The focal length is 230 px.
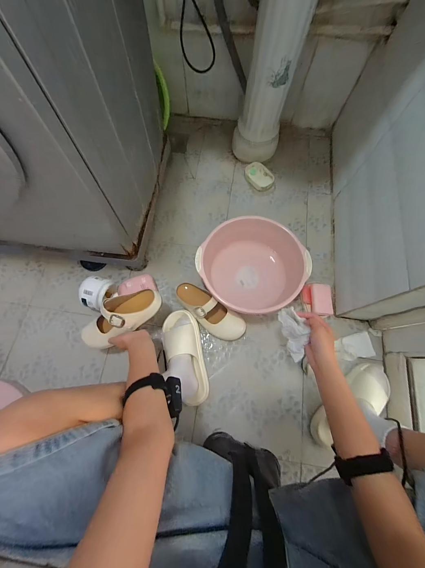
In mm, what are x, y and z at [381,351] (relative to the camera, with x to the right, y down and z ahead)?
(539, 215, 722)

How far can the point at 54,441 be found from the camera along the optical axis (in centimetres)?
26.3

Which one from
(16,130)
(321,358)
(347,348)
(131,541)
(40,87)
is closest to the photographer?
(131,541)

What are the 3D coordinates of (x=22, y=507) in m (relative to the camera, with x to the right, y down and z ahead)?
(-0.188, 0.221, 0.225)

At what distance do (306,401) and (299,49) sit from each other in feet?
3.233

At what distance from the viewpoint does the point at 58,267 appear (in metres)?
0.798

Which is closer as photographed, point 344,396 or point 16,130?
point 16,130

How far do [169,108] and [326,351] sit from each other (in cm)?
95.5

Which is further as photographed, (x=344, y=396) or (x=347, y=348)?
(x=347, y=348)

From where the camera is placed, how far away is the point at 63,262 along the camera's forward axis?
2.606 ft

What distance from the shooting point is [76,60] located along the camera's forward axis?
0.345 metres

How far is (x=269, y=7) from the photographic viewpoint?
0.539 m

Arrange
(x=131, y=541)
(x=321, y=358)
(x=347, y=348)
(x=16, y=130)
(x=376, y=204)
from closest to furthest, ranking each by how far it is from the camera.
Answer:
(x=131, y=541), (x=16, y=130), (x=321, y=358), (x=376, y=204), (x=347, y=348)

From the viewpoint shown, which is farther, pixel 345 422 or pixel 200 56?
pixel 200 56

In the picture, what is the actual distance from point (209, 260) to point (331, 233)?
496 millimetres

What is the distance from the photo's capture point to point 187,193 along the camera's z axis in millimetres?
900

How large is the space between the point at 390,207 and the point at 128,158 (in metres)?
0.654

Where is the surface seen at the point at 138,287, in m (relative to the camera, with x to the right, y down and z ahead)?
(-0.237, 0.011, 0.731)

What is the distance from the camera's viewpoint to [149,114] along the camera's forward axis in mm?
670

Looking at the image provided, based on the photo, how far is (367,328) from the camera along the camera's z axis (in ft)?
2.409

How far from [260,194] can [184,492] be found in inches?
35.60

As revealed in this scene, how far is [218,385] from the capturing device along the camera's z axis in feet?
2.238

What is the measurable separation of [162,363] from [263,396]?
12.32 inches
